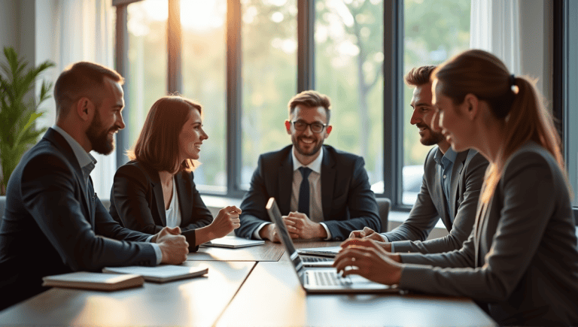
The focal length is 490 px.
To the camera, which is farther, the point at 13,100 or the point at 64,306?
the point at 13,100

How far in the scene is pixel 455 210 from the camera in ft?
7.26

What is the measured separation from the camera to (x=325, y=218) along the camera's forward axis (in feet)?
9.71

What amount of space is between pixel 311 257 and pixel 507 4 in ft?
7.20

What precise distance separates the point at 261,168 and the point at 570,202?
6.51 feet

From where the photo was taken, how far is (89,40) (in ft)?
18.4

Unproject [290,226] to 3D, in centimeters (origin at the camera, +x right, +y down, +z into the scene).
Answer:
(1, 32, 248)

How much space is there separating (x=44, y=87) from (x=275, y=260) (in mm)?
3960

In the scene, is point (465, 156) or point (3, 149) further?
point (3, 149)

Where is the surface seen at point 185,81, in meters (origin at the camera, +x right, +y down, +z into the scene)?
(-1.16, -0.92, 5.54)

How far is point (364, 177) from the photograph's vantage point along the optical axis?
9.98 ft

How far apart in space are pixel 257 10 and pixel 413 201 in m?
2.47

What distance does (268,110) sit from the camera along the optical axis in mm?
5070

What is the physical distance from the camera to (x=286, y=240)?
1.60 m

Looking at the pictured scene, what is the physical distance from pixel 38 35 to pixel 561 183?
569cm

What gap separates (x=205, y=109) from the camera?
5402mm

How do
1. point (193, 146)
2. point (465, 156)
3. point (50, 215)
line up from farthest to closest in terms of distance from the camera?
point (193, 146), point (465, 156), point (50, 215)

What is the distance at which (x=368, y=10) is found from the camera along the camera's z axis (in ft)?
13.6

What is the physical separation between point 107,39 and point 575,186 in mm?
4823

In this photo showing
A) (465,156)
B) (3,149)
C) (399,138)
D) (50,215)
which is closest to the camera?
(50,215)

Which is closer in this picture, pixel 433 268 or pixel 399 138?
pixel 433 268

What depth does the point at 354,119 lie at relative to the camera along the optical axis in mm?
4355

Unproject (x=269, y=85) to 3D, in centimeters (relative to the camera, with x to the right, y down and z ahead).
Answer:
(-20, -80, 502)
